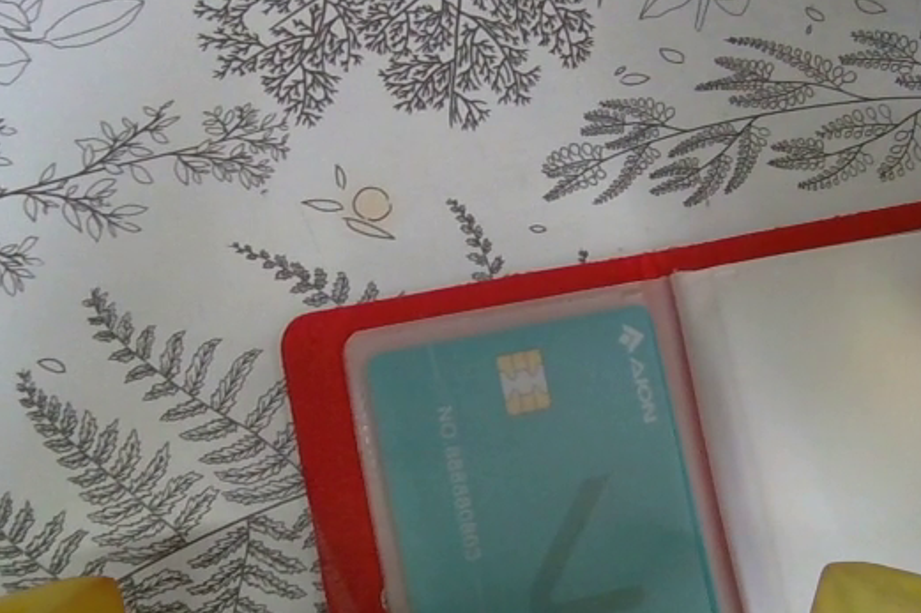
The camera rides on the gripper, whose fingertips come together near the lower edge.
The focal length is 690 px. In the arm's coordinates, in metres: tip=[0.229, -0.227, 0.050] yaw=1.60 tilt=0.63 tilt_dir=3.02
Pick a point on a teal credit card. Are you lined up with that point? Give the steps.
Teal credit card: pixel (561, 594)
Spot straight below the gripper: (451, 574)
Offset right in the image ≈ 0.020 m
Offset up in the image ≈ -0.004 m
Image right, in the arm's axes = (cos(yaw), sin(yaw)) = (cos(1.60), sin(1.60)) = (-0.029, 1.000)
Image up, in the arm's axes = (-sin(yaw), cos(yaw)) = (-1.000, -0.029)
Move = offset right × image right + offset up × image up = 0.020 × (-0.029, 1.000) + (-0.004) × (-1.000, -0.029) = (0.003, 0.020) m
New position = tip + move = (0.229, -0.227) + (0.003, 0.020) = (0.232, -0.207) m
Distance to move = √(0.003² + 0.020²) = 0.02022 m
Lined up (within 0.02 m)? 0.02022 ≥ 0.02, so no
